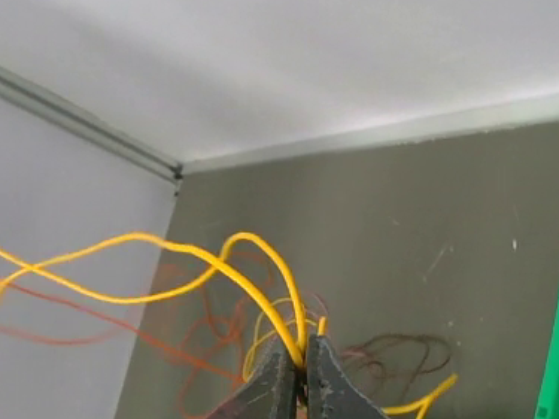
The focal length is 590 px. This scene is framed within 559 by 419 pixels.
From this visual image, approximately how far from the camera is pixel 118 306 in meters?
0.930

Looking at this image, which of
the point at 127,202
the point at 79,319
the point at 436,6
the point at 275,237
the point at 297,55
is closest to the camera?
the point at 436,6

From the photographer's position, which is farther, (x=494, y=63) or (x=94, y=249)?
(x=94, y=249)

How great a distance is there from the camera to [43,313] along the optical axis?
2.791ft

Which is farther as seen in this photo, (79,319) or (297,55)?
(79,319)

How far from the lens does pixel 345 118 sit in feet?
2.318

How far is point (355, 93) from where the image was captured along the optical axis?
648 millimetres

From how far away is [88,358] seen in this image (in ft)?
2.919

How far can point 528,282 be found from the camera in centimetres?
47.7

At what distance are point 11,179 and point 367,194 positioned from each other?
0.503m

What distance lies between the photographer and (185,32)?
0.625 metres

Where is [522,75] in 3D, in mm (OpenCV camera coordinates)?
(224, -124, 538)

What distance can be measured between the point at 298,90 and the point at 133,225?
0.413 meters

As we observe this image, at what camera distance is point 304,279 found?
664 millimetres

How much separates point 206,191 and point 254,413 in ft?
2.629

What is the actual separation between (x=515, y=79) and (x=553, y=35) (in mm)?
70

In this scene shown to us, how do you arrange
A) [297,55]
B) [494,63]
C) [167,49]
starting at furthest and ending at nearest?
[167,49], [297,55], [494,63]

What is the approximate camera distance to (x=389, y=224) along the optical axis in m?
0.607

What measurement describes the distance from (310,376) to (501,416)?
1.317 feet

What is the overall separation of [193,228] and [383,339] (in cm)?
39.7

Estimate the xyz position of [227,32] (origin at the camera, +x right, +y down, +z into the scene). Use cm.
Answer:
(-5.1, -17.5, 60.5)

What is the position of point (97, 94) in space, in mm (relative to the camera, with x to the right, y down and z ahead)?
(-245, -153, 826)
